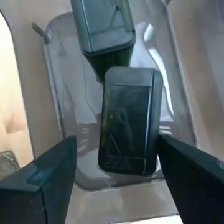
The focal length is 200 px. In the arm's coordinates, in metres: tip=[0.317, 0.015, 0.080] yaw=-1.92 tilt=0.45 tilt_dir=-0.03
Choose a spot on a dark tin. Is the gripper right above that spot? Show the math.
Dark tin: pixel (127, 118)
Spot straight below the gripper: (114, 147)
Offset right in the picture ~ 0.008 m
Offset up in the picture ~ 0.014 m
Picture right, in the arm's axes = (cos(yaw), sin(yaw)) = (cos(-1.92), sin(-1.92)) = (-0.342, -0.940)
Picture up, in the arm's axes = (-sin(yaw), cos(yaw)) = (0.940, -0.342)
Move = offset right * picture right + offset up * picture up = 0.008 * (-0.342, -0.940) + 0.014 * (0.940, -0.342) = (0.010, -0.012) m
Target = tip + move = (0.317, 0.015) + (0.010, -0.012) = (0.327, 0.003) m
Length of the move = sqrt(0.010**2 + (-0.012)**2) = 0.016 m
Lined up (within 0.02 m)? 0.016 < 0.02, so yes
